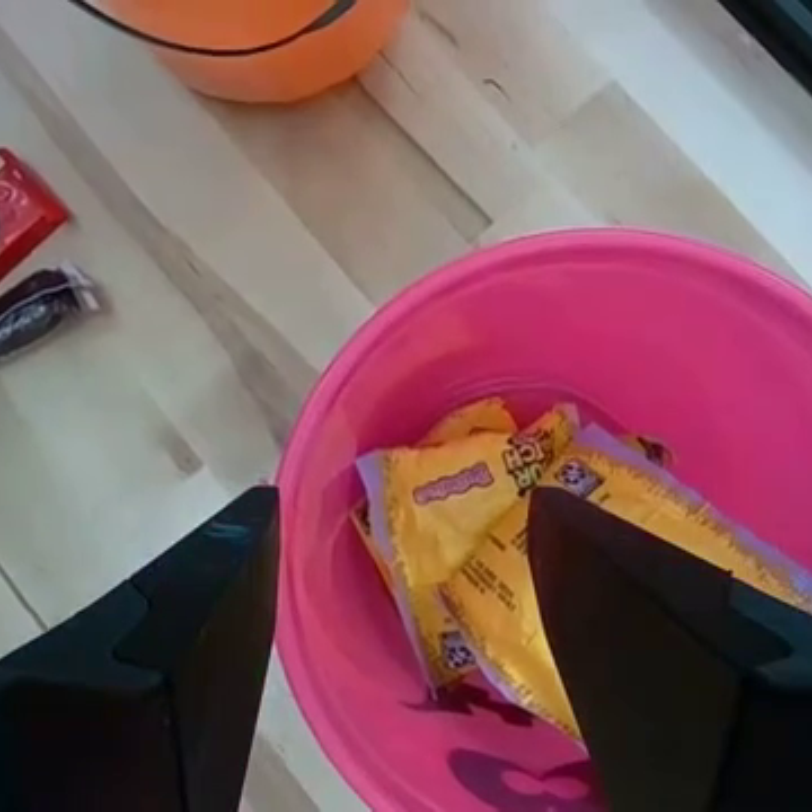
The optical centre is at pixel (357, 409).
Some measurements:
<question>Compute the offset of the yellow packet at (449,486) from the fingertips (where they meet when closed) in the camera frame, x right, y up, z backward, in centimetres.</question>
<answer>1.8, -0.7, -11.1</answer>
